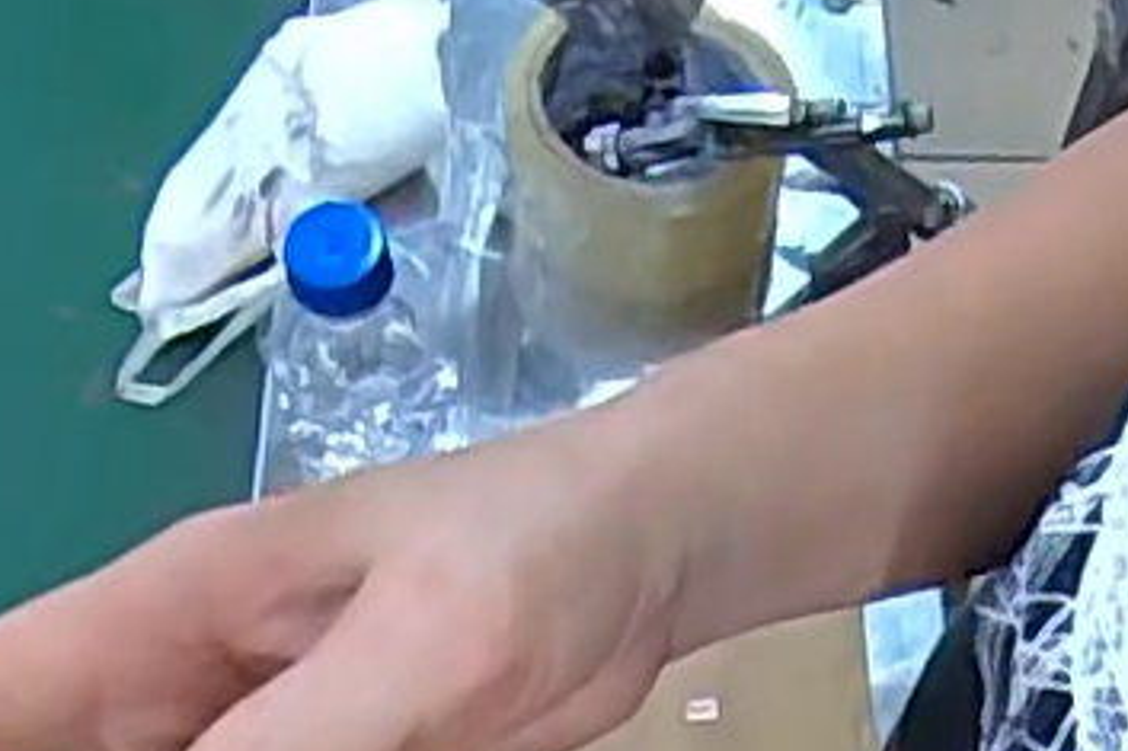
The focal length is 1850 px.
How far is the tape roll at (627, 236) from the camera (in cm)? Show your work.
Edge pixels: (703, 13), (700, 343)
True span ≈ 12.2 cm
Span in the image = √((703 − 700)² + (343 − 13)²) = 330 px
Depth = focal length × true span ÷ span in the image = 1850 × 12.2 ÷ 330 = 68.4 cm
